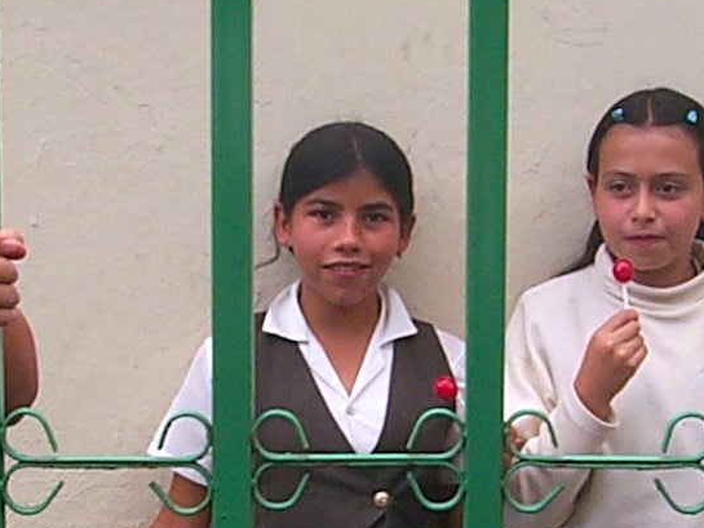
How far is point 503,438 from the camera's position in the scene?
1.49 m

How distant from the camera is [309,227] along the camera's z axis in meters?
2.86

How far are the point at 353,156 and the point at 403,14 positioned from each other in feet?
0.83

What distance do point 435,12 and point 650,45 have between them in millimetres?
323

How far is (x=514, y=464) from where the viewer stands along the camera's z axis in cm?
148

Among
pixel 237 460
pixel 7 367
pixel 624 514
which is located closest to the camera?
pixel 237 460

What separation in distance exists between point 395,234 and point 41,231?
1.71 ft

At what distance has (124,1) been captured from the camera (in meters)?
2.89

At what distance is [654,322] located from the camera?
2.85 meters

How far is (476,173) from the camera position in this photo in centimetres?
148

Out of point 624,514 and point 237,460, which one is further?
point 624,514

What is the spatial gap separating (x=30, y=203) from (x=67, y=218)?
60 mm

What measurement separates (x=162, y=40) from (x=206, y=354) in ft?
1.55

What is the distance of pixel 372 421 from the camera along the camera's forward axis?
2.83m

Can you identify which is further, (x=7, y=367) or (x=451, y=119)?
(x=451, y=119)

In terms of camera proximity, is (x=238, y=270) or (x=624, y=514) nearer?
(x=238, y=270)

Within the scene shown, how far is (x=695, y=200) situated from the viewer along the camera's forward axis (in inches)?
111

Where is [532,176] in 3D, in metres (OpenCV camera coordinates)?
(0.27, -0.13, 3.02)

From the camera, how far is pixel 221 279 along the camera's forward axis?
1.46m

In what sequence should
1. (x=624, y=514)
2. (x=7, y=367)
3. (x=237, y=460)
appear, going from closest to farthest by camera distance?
(x=237, y=460)
(x=7, y=367)
(x=624, y=514)

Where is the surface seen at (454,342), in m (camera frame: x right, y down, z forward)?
(0.15, 0.12, 2.94)

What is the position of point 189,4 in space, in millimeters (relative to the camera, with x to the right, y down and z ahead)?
(-237, -376, 2900)

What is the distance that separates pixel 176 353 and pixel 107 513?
10.4 inches
